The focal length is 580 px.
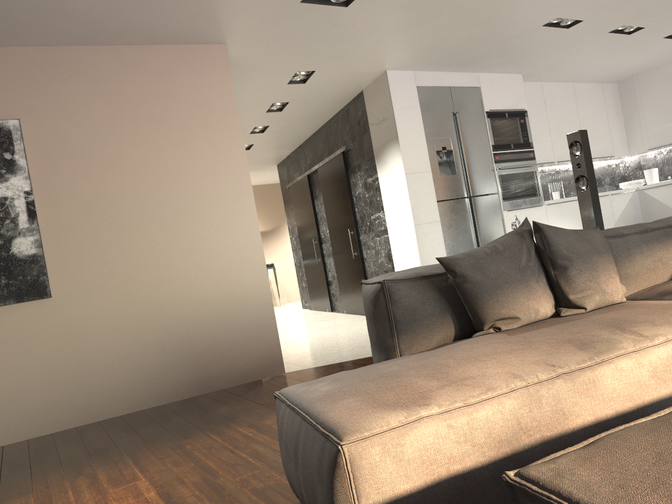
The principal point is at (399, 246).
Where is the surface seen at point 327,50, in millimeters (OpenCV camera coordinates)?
(-598, -1636, 4833)

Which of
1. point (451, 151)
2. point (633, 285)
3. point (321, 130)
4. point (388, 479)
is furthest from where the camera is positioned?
point (321, 130)

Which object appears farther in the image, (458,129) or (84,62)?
(458,129)

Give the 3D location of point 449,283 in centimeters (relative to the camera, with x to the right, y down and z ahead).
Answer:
(20, 15, 227)

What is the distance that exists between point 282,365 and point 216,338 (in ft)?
1.73

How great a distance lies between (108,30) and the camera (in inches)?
148

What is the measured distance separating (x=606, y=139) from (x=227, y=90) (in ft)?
18.0

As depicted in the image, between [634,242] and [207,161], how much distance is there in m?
2.98

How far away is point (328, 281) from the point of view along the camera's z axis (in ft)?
27.5

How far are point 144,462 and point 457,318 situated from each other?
1.67 metres

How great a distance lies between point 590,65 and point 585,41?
43.3 inches

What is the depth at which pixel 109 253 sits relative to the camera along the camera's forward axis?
12.8ft

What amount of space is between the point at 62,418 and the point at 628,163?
773cm

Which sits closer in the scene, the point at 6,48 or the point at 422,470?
the point at 422,470

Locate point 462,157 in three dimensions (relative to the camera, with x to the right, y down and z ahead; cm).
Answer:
(67, -94, 613)

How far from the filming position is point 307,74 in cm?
551

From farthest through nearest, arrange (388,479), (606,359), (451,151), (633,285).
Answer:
1. (451,151)
2. (633,285)
3. (606,359)
4. (388,479)

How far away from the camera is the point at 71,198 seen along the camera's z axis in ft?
12.6

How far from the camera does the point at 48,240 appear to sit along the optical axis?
3.75 m

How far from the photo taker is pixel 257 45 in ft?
14.6

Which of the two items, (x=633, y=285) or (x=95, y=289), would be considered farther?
(x=95, y=289)

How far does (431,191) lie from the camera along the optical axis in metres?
5.81

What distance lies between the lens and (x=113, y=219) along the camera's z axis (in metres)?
3.92
